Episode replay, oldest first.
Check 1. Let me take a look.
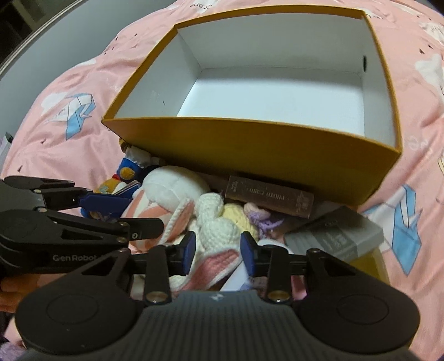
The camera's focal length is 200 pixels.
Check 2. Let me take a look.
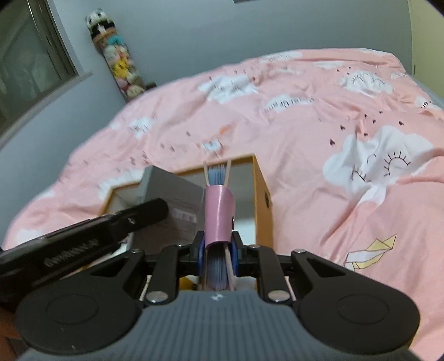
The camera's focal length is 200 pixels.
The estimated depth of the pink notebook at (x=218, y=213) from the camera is 12 cm.
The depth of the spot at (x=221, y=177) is 14 cm.
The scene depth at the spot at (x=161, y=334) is 4 cm.
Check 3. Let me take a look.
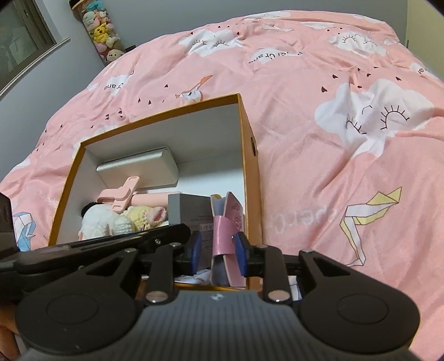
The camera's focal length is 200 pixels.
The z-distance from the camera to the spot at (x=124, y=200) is 29 cm.
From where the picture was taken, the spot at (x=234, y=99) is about 24 cm away.
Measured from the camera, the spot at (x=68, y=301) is 4 cm away.
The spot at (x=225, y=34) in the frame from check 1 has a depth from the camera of 25 cm.
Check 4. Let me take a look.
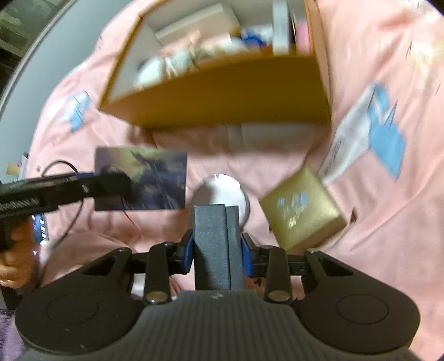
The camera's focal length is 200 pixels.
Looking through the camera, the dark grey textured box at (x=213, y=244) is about 11 cm away.
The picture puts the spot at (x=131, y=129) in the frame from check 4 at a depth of 32 cm.
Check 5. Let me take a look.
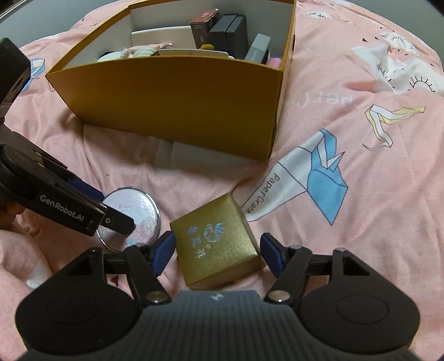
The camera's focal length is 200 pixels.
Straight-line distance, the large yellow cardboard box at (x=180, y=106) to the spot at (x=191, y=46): 18 cm.
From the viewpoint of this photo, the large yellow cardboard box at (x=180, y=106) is 16 cm away.
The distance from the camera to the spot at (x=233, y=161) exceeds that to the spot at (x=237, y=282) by 5 cm.
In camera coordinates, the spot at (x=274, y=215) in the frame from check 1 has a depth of 20 cm.
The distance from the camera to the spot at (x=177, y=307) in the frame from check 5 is 5 cm.
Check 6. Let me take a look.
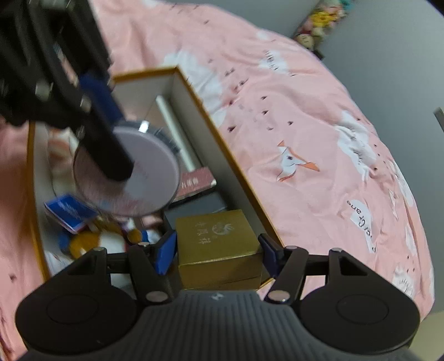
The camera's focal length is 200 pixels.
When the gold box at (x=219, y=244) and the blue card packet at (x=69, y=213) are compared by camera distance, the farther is the blue card packet.
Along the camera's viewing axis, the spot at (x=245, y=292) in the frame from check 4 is 6 cm out.
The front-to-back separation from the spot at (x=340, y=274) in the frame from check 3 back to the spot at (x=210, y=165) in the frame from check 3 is 24 cm.
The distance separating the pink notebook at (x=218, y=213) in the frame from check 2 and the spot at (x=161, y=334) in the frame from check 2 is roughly 8 cm.
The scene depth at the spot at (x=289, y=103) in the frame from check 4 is 17 cm.
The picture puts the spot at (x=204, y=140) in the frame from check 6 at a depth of 24 cm.
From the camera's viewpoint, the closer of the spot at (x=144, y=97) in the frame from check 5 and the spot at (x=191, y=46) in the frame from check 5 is the spot at (x=144, y=97) in the frame from check 5.
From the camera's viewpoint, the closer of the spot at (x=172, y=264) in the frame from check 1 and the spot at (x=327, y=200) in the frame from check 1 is the spot at (x=172, y=264) in the frame from check 1.
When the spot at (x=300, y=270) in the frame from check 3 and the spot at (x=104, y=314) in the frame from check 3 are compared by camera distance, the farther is the spot at (x=300, y=270) in the frame from check 3.
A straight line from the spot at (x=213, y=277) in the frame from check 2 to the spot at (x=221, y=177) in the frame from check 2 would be 7 cm long.
